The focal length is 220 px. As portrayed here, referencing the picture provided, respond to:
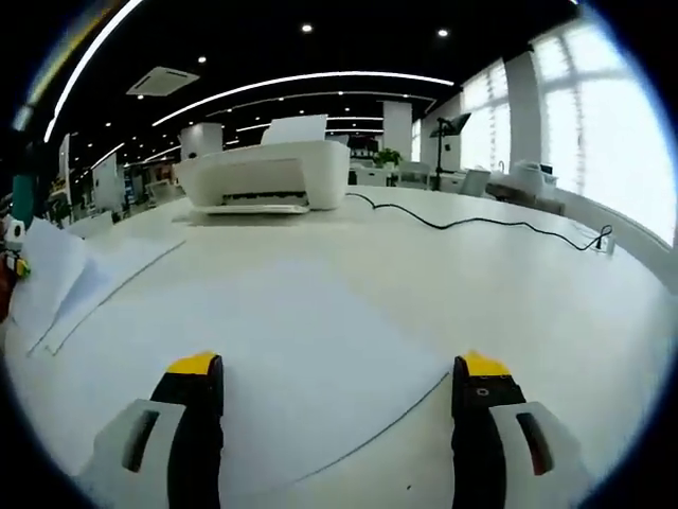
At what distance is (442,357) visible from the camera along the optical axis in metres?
0.116

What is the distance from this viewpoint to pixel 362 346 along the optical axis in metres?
0.130

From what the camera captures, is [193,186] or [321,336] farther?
[193,186]

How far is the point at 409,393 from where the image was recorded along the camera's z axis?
0.096 metres

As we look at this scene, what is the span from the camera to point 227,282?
199 millimetres

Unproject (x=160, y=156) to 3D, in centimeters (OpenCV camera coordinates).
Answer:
(-537.9, -308.2, 463.4)

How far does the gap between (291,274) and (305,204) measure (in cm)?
30.1

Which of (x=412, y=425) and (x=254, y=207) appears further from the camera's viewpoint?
(x=254, y=207)

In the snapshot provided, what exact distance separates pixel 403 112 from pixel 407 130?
487mm

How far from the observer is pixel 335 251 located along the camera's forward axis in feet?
0.880

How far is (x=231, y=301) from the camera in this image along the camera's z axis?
17.1cm

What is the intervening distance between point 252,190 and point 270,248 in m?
0.295

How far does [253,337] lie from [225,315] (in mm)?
37

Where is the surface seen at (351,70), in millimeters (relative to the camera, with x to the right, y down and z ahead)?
(229, -3235, 2840)

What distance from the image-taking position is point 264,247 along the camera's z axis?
28.2cm

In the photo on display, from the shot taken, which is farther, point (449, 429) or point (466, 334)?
point (466, 334)

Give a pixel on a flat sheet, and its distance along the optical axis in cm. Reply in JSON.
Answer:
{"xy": [307, 355], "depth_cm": 12.3}

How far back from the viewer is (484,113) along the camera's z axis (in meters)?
2.363
